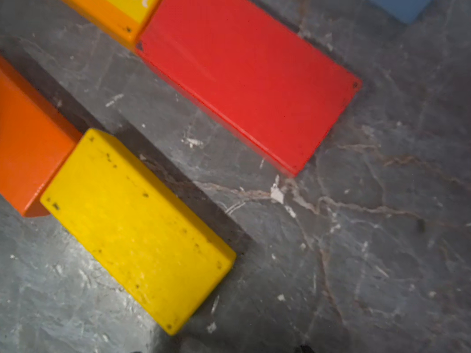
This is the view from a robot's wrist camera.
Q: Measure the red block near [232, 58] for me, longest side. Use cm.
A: 5.9cm
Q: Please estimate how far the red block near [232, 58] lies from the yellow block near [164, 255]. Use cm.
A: 5.6cm
